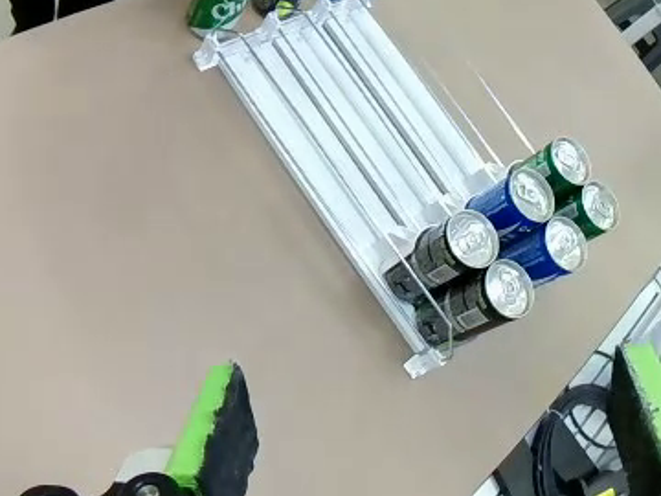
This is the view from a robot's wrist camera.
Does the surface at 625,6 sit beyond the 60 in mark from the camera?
Yes.

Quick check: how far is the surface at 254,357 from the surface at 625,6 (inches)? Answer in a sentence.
Measured point to point, the surface at 254,357 and the surface at 625,6 are 92.5 in apart.

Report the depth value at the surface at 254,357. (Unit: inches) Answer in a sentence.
In camera coordinates, the surface at 254,357 has a depth of 22.2 in.

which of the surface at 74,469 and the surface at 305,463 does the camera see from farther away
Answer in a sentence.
Out of the surface at 74,469 and the surface at 305,463, the one further from the camera is the surface at 305,463.

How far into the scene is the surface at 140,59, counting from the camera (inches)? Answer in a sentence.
In this image, the depth of the surface at 140,59 is roughly 23.8 in.

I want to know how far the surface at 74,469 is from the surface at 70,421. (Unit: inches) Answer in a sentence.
The Euclidean distance from the surface at 74,469 to the surface at 70,421 measures 1.5 in.

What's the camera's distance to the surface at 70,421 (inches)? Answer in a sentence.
In camera coordinates, the surface at 70,421 has a depth of 19.0 in.

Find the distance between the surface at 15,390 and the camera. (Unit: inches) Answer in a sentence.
Seen from the camera, the surface at 15,390 lies at a depth of 18.5 in.

